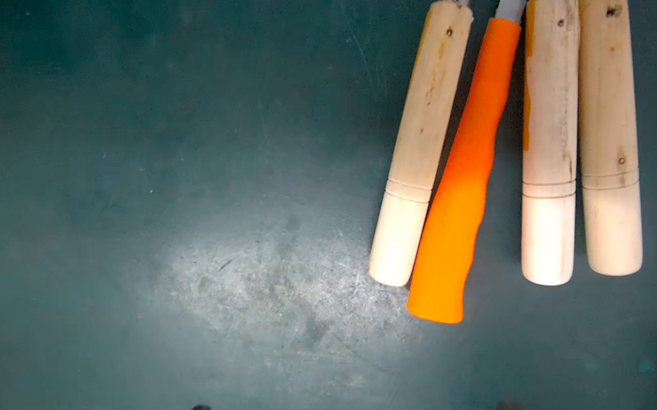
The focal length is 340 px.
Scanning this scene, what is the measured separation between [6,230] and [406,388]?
0.260 m

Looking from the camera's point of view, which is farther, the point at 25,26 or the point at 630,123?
the point at 25,26

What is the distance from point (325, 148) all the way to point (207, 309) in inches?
4.61

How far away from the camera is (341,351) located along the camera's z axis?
0.686 ft

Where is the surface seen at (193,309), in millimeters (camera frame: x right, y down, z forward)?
(-83, 61, 211)

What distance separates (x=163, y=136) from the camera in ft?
0.635

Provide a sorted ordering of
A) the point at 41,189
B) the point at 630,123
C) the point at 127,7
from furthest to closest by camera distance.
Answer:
1. the point at 41,189
2. the point at 127,7
3. the point at 630,123

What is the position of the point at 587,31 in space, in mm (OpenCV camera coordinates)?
(116, -72, 155)

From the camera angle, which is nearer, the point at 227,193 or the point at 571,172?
the point at 571,172

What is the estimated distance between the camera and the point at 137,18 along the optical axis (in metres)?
0.184

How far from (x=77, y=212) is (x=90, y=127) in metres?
0.048

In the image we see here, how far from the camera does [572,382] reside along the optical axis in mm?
201

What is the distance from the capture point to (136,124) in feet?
0.635

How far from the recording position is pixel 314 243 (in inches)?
7.80

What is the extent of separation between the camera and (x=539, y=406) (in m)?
0.205

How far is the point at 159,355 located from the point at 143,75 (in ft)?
0.515

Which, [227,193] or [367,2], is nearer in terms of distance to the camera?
[367,2]

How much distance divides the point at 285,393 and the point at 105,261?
136 mm

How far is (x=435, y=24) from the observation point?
15.9cm

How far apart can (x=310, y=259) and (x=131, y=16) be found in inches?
5.84

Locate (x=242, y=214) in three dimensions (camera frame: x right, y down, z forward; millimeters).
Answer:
(-49, 6, 198)

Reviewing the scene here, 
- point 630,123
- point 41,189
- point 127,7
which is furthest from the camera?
point 41,189

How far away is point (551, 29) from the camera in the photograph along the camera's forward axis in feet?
0.506
